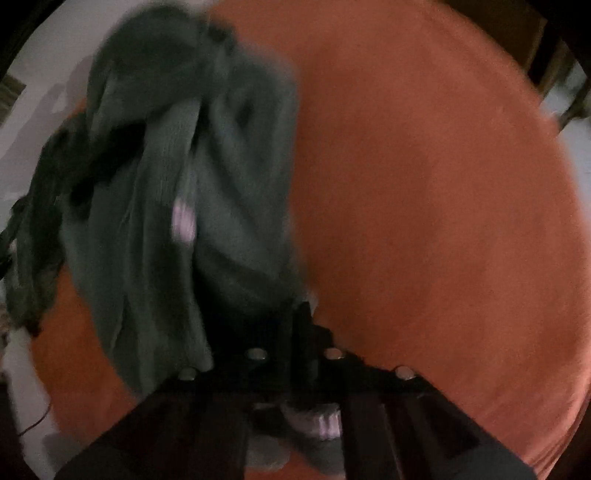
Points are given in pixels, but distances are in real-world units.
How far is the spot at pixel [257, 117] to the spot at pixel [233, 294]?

12.8 centimeters

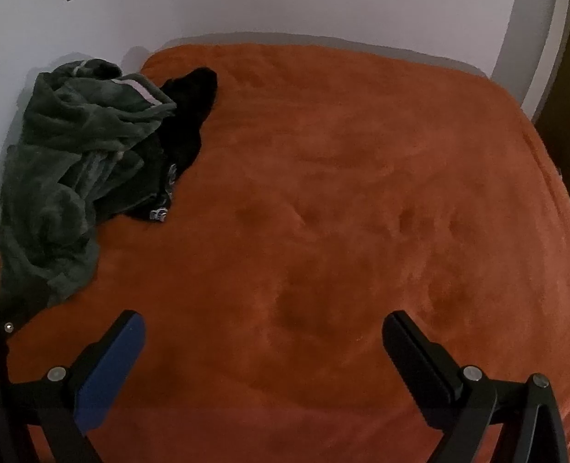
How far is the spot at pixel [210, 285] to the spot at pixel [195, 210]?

15.1 centimeters

